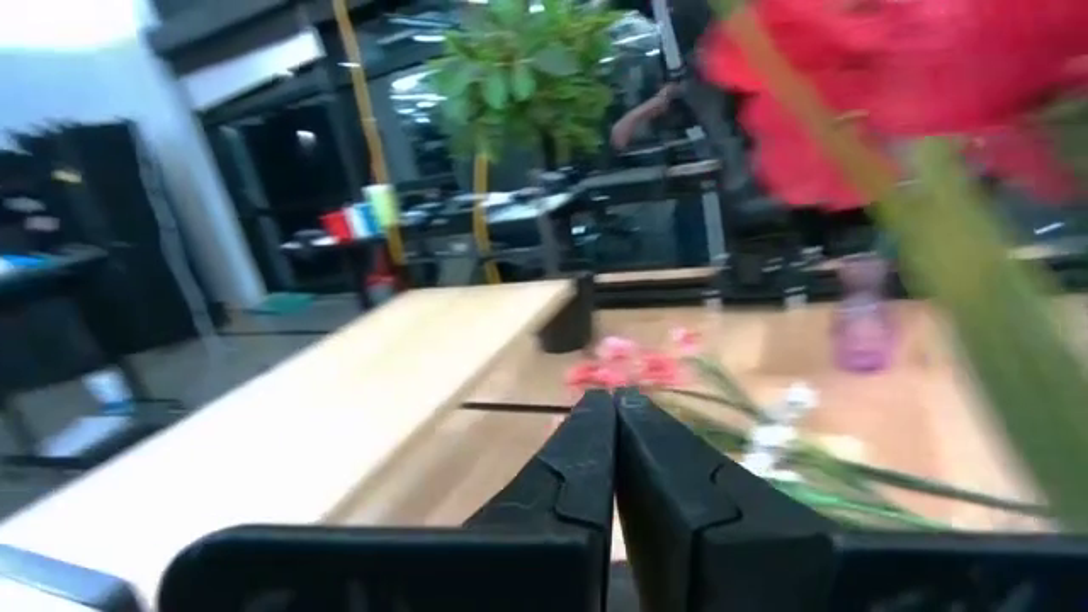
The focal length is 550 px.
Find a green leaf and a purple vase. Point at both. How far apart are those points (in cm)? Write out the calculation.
Green leaf: at (553, 60), depth ~ 55.2 cm
Purple vase: at (862, 325), depth ~ 52.5 cm
Difference across the image ~ 39.9 cm
Depth difference = 55.2 - 52.5 = 2.7 cm
Distance = sqrt(difference across the image**2 + depth difference**2) = sqrt(39.9**2 + 2.7**2) = 40.0 cm
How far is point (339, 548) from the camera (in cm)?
3.5
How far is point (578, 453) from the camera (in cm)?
7.3
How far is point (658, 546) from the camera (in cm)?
7.4
